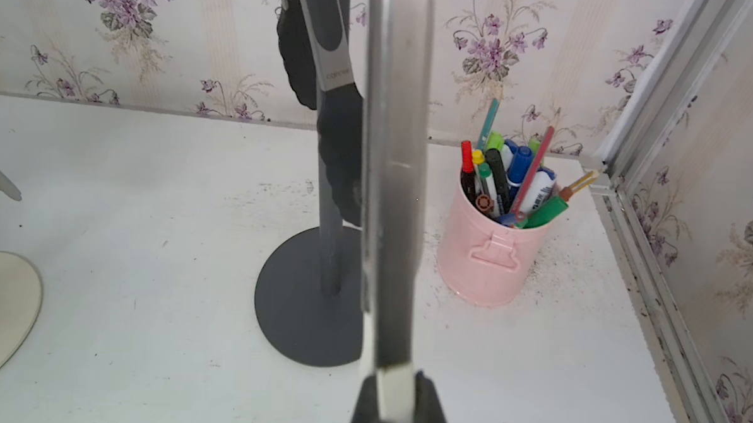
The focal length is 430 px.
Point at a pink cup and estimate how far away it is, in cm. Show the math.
Pixel: (487, 253)
Opposite edges: (443, 235), (528, 271)
Size in the image = √((528 − 443)² + (271 − 235)²) = 92 px
Actual size ≈ 8.1 cm
Distance = focal length × actual size / size in the image = 430 × 8.1 / 92 = 37.9 cm
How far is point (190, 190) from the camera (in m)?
0.480
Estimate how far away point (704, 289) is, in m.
0.463
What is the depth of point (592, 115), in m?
0.597
